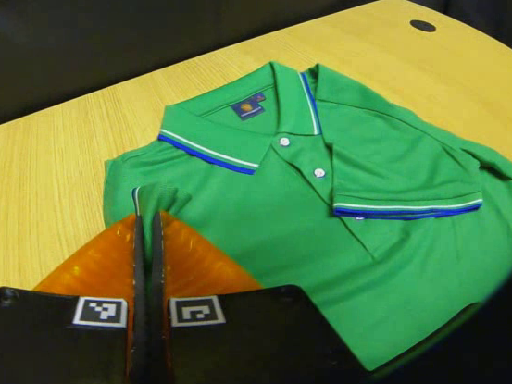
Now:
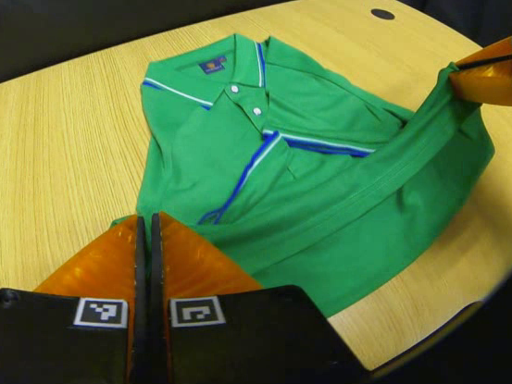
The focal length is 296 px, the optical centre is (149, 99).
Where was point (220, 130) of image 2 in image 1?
[275, 206]
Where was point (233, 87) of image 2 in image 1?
[283, 139]
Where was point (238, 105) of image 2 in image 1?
[293, 165]
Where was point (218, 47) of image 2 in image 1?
[252, 81]
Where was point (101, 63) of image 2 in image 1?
[102, 105]
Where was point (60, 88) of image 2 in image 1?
[52, 140]
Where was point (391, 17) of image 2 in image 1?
[432, 28]
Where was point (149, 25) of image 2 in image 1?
[161, 53]
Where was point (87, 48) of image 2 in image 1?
[86, 85]
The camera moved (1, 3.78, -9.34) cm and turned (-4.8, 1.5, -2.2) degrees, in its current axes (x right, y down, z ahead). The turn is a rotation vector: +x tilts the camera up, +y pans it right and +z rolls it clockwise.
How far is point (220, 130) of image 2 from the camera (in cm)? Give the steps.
Match in image 1: (275, 206)
Lens distortion: too large to triangulate
Depth ≈ 28.0 cm
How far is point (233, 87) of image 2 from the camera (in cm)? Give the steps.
Match in image 1: (283, 139)
Lens distortion: too large to triangulate
Depth ≈ 32.7 cm
